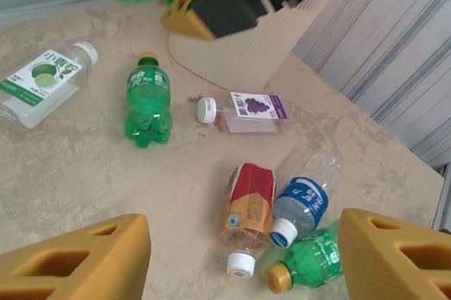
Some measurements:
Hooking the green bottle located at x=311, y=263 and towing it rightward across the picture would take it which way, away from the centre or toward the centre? away from the centre
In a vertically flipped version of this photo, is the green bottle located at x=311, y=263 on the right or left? right
